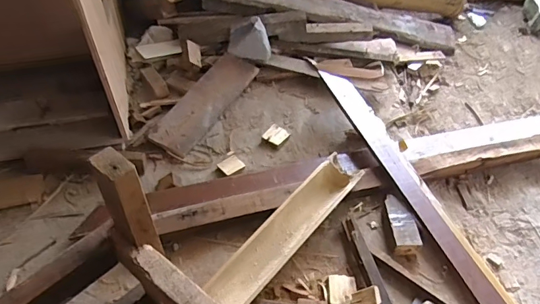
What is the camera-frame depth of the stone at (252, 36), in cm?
137.7
